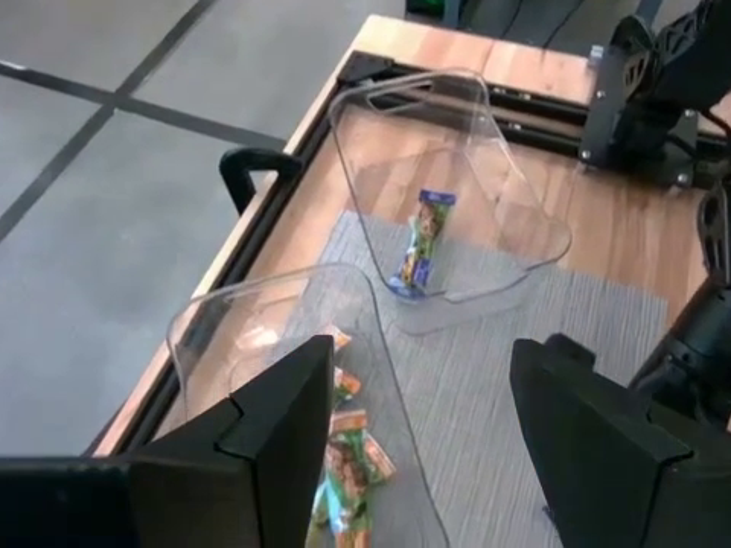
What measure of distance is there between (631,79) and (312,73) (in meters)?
1.873

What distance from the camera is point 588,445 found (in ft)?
0.242

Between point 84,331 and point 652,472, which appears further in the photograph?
point 84,331

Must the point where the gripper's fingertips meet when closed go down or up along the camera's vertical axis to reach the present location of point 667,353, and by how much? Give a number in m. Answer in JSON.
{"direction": "down", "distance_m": 0.035}

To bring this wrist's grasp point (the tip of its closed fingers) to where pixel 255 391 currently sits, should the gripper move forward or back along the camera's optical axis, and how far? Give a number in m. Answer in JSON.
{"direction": "back", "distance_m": 0.030}

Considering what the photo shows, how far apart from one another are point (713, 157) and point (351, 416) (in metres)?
0.540

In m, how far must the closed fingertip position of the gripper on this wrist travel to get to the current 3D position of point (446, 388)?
0.374

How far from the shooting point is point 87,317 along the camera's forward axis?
1.636m

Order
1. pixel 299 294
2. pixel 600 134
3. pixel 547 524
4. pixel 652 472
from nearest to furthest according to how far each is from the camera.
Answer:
1. pixel 652 472
2. pixel 547 524
3. pixel 299 294
4. pixel 600 134

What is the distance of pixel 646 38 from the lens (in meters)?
0.582

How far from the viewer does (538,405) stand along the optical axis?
0.091 meters

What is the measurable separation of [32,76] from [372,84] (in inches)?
91.35

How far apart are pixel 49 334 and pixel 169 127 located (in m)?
0.940

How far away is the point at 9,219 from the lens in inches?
73.45

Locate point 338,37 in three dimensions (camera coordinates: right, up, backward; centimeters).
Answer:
(-12.3, 110.9, -231.8)

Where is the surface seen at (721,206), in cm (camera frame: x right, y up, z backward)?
(22.1, 4.2, -29.5)

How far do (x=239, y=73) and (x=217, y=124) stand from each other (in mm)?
324

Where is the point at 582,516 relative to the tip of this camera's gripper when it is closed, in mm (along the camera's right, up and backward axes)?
(20, -19, 32)

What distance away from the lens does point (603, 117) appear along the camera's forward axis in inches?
23.38

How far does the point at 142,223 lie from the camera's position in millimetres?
1820

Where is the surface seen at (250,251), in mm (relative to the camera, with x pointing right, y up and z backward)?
(-129, 25, -562)

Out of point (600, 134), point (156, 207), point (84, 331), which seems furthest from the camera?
point (156, 207)

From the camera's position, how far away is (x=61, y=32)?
2470mm

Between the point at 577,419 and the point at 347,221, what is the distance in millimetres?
512

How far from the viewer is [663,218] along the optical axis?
57.2 centimetres

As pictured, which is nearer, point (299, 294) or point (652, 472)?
point (652, 472)

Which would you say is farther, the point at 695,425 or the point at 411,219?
the point at 411,219
